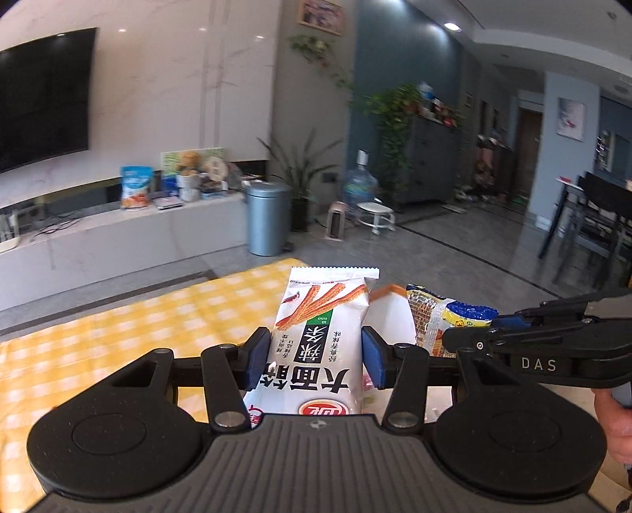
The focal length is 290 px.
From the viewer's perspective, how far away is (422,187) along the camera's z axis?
2.705 meters

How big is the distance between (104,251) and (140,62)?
104.2 cm

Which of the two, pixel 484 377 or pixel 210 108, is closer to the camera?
pixel 484 377

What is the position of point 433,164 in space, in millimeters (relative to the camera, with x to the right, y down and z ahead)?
(1170, -995, 2687)

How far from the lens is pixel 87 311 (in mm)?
1045

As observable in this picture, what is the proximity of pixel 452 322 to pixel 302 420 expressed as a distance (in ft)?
0.491

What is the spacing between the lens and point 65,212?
46.30 inches

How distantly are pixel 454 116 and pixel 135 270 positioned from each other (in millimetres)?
3303

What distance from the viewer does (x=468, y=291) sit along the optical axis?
1477 millimetres

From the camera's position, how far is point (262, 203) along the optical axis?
5.067ft

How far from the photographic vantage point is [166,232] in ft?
4.633

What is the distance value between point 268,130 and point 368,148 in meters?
0.991

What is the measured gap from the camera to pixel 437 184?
286.7 cm

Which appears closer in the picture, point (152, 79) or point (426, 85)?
point (152, 79)

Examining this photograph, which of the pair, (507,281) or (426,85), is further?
(426,85)

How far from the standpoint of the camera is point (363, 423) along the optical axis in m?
0.062

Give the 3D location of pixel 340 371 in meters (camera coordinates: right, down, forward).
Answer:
(0.011, 0.047, 0.123)
